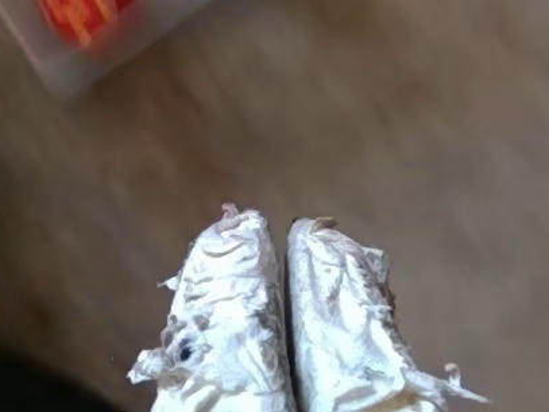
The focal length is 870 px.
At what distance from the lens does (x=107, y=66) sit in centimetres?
59.3

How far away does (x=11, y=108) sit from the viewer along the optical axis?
605 mm

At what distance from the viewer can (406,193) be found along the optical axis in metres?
0.594

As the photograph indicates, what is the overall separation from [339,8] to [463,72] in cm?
8.9

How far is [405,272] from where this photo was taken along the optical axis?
1.976ft

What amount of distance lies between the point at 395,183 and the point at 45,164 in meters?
0.245

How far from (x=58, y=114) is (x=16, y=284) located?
0.434 feet

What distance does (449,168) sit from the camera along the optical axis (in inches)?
23.16

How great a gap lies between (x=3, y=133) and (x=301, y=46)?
0.217 metres

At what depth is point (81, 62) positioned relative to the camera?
1.758 feet

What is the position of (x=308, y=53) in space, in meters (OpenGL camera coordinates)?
(0.020, 0.098, -0.581)

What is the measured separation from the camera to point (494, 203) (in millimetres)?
591

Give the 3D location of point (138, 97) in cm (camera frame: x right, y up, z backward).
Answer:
(-9.4, 7.2, -59.5)

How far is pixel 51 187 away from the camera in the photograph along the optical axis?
2.015 feet

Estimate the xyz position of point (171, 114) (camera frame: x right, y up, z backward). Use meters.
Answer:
(-0.071, 0.061, -0.595)

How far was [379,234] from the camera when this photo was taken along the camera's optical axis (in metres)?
0.598
